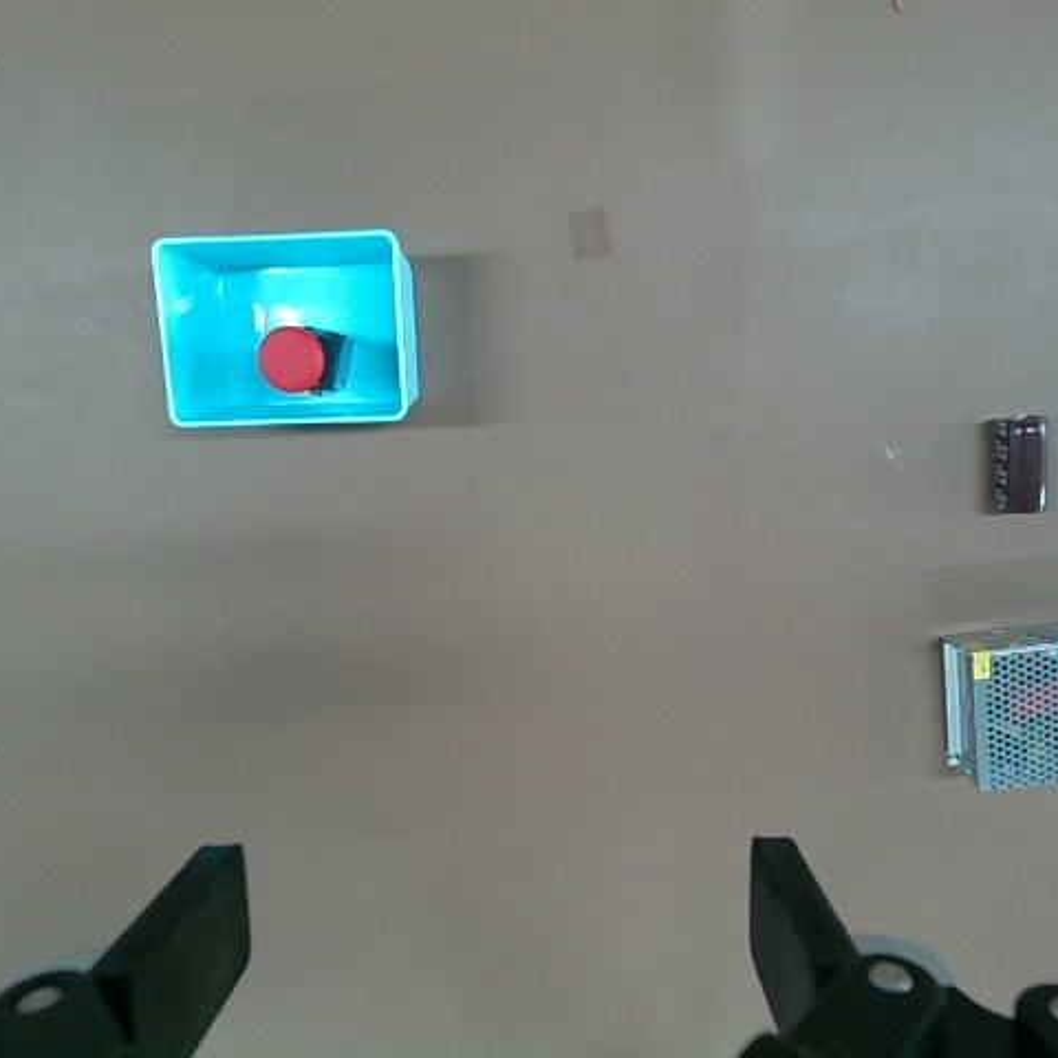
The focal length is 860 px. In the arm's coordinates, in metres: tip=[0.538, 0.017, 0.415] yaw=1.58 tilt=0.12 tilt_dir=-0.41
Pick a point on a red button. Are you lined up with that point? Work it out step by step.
Red button: pixel (289, 362)
Spot straight below the gripper: (573, 507)
Offset right in the image ≈ -0.160 m
Offset up in the image ≈ 0.099 m
Image right, in the arm's axes = (cos(yaw), sin(yaw)) = (cos(1.58), sin(1.58)) = (-0.009, 1.000)
Image up, in the arm's axes = (-sin(yaw), cos(yaw)) = (-1.000, -0.009)
Move = offset right · image right + offset up · image up = -0.160 · (-0.009, 1.000) + 0.099 · (-1.000, -0.009) = (-0.098, -0.161) m
New position = tip + move = (0.538, 0.017) + (-0.098, -0.161) = (0.440, -0.144) m
Distance to move = √((-0.098)² + (-0.161)²) = 0.188 m
Lined up (within 0.02 m)? 0.188 ≥ 0.02, so no
